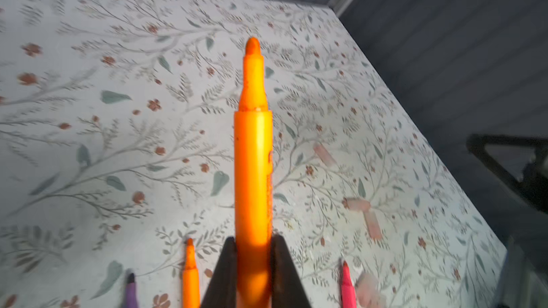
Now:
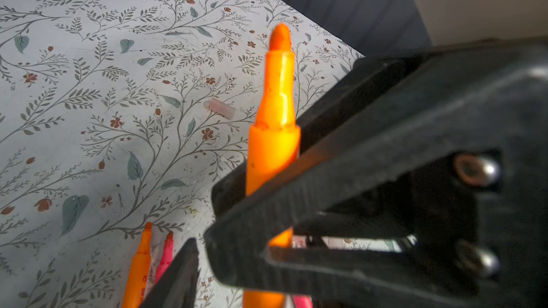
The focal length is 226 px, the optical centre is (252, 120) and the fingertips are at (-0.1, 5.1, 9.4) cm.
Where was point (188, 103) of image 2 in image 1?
[300, 139]
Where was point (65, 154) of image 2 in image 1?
[221, 138]
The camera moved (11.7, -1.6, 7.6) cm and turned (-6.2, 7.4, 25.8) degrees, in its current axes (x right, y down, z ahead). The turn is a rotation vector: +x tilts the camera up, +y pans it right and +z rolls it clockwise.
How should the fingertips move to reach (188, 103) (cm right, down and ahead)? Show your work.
Same point in image 1: (300, 139)
Lens distortion: small
Without the rotation = (300, 139) rotated by (6.2, -7.4, -25.8) degrees = (269, 99)
Shift in x = 269 - 188 = 81 px
Pixels from centre = 269 - 252 = 17 px
Depth = (focal length * move right - pixels from centre * move ahead) / shift = (226 * 11.7 - 17 * 7.6) / 81 = (2644.2 - 129.2) / 81 = 2515 / 81 = 31.0 cm
Right of the camera: about -8.8 cm
Down from the camera: about -2.1 cm
From the fingertips = (right, down, depth) - fingertips = (-8.8, -2.1, 31.0) - (-0.1, 5.1, 9.4) = (-8.7, -7.2, 21.6) cm
Between the fingers? no
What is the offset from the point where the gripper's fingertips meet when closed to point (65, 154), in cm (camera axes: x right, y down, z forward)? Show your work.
Same point in image 1: (221, 138)
Lens distortion: small
Without the rotation = (221, 138) rotated by (6.2, -7.4, -25.8) degrees = (198, 133)
Shift in x = 198 - 65 = 133 px
Pixels from centre = 198 - 252 = -54 px
Depth = (focal length * move right - pixels from centre * move ahead) / shift = (226 * 11.7 - (-54) * 7.6) / 133 = (2644.2 - (-410.4)) / 133 = 3054.6 / 133 = 23.0 cm
Right of the camera: about -19.2 cm
Down from the camera: about 3.3 cm
From the fingertips = (right, down, depth) - fingertips = (-19.2, 3.3, 23.0) - (-0.1, 5.1, 9.4) = (-19.1, -1.8, 13.6) cm
Between the fingers? no
